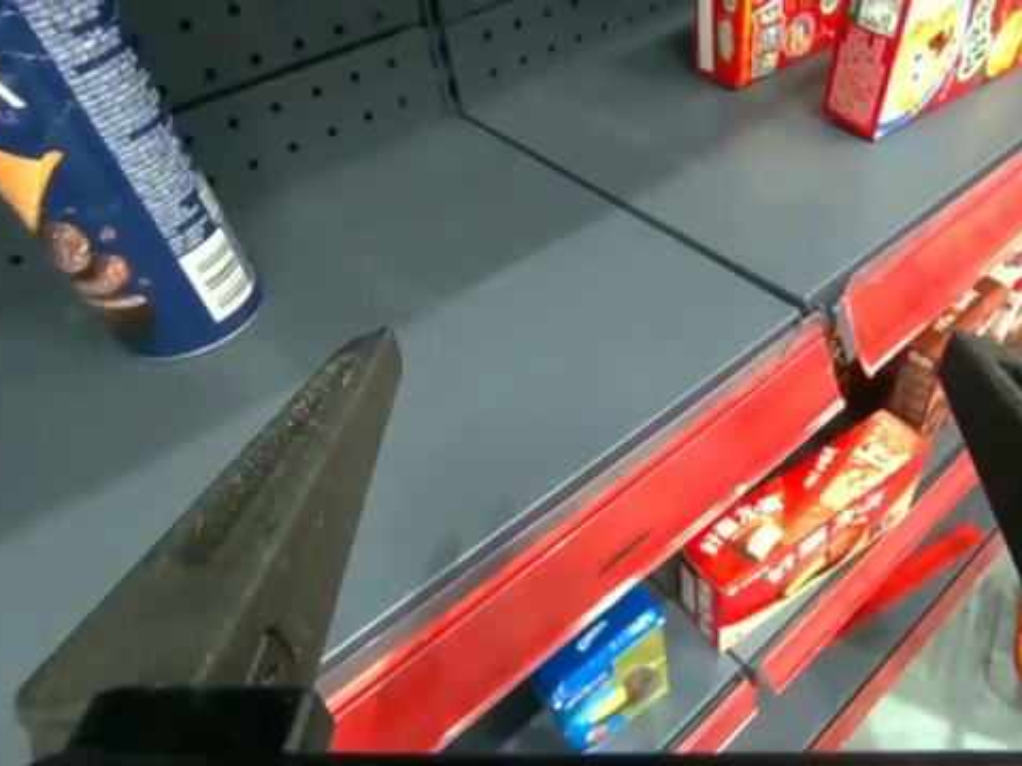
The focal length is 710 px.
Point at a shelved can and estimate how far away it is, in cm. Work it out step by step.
Position in the image: (116, 192)
Endpoints: (10, 207), (173, 123)
Apparent size = sqrt((173 - 10)^2 + (207 - 123)^2) = 183 px
Physical size: about 6.3 cm
Depth = focal length * physical size / apparent size = 710 * 6.3 / 183 = 24.4 cm
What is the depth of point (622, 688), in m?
0.533
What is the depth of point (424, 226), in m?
0.366
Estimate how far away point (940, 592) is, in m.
1.035
